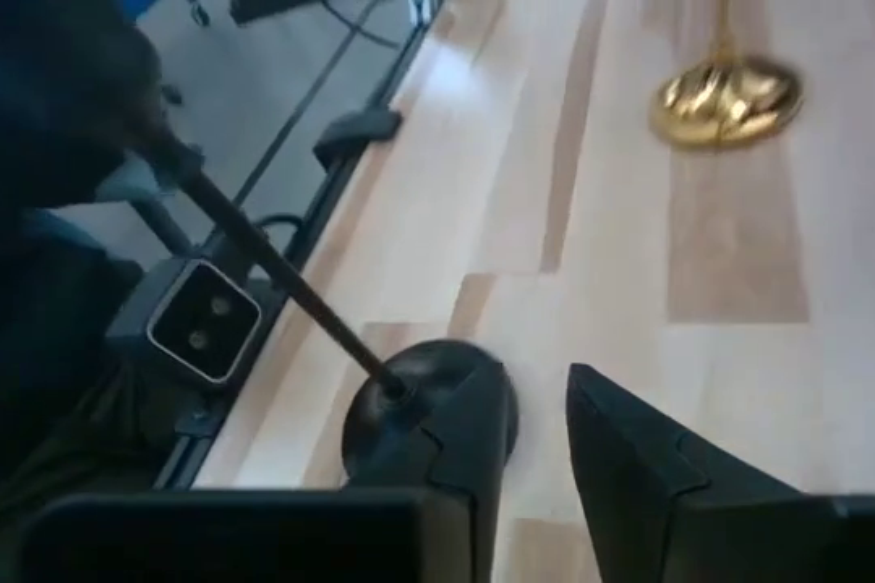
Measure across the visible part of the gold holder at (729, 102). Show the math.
Physical size ~ 4.8 cm
Edges: (694, 68), (781, 127)
Apparent size = sqrt((781 - 694)**2 + (127 - 68)**2) = 105 px
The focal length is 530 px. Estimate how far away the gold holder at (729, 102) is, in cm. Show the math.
Distance = focal length * physical size / apparent size = 530 * 4.8 / 105 = 24.2 cm
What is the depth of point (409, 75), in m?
0.37
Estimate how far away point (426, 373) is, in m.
0.19
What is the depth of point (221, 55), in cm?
305.4
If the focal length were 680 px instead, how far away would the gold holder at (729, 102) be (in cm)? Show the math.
Distance = focal length * physical size / apparent size = 680 * 4.8 / 105 = 31.1 cm
